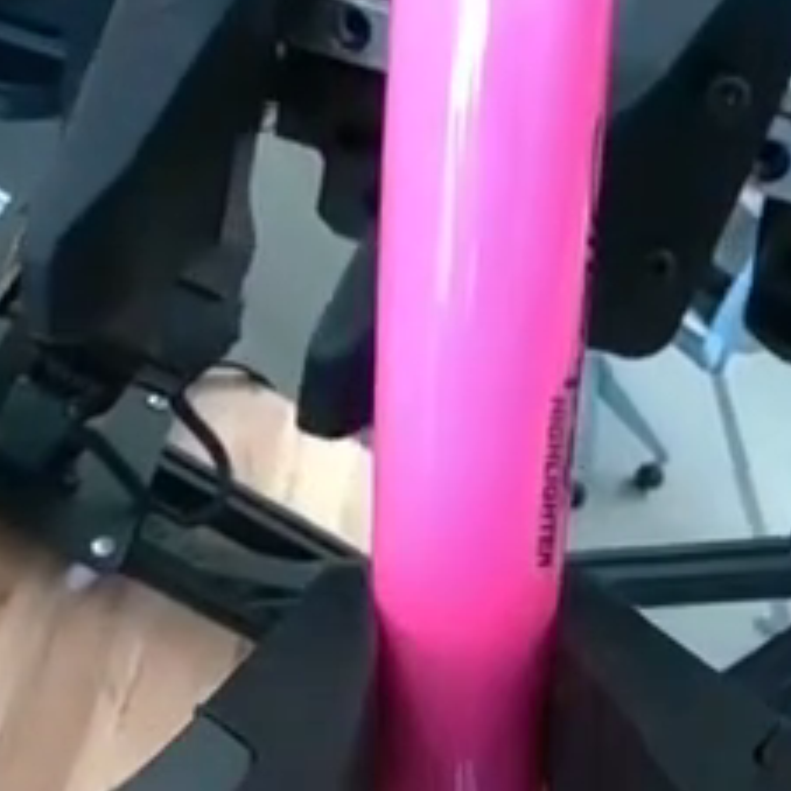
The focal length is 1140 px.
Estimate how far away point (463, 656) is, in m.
0.10
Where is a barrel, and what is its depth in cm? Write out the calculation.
Pixel: (474, 397)
Edge pixels: (377, 389), (573, 402)
Size in pixels = √((573 - 377)² + (402 - 389)²) = 196 px
True size ≈ 1.7 cm
Depth = focal length · true size / size in pixels = 1140 · 1.7 / 196 = 9.9 cm
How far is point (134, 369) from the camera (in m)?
0.47
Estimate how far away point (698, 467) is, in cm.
297.2
